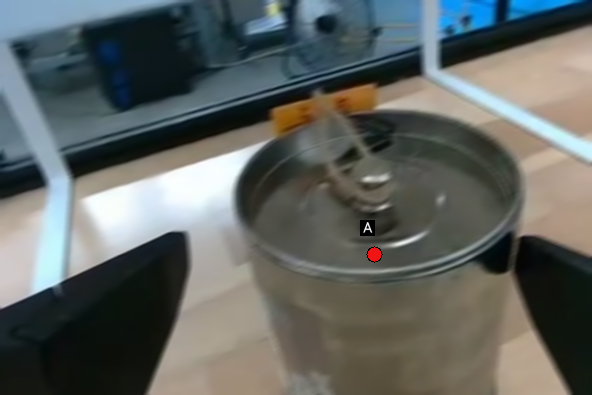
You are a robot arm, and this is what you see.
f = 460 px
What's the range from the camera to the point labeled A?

102 mm

